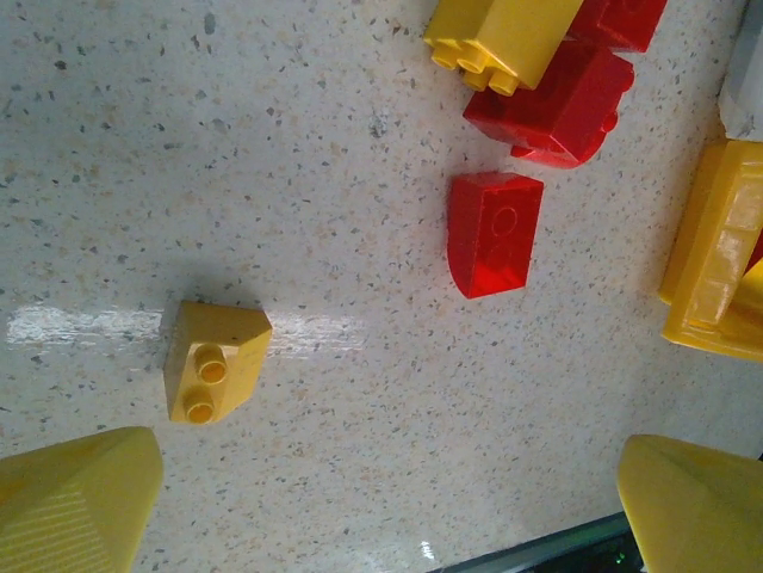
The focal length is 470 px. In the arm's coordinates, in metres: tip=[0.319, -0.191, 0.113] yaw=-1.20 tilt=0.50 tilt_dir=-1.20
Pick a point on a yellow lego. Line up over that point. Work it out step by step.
Yellow lego: at (218, 346)
Spot straight below the gripper: (257, 268)
Offset right in the picture: about -0.021 m
Offset up in the picture: about -0.012 m
Picture right, in the arm's axes = (cos(yaw), sin(yaw)) = (cos(-1.20), sin(-1.20)) = (0.362, -0.932)
Picture up, in the arm's axes = (-sin(yaw), cos(yaw)) = (0.932, 0.362)
Move = offset right * picture right + offset up * picture up = -0.021 * (0.362, -0.932) + (-0.012) * (0.932, 0.362) = (-0.019, 0.015) m
New position = tip + move = (0.319, -0.191) + (-0.019, 0.015) = (0.300, -0.176) m
Distance to move = sqrt((-0.019)^2 + 0.015^2) = 0.024 m
Already lined up (within 0.02 m)? 0.024 >= 0.02, so no
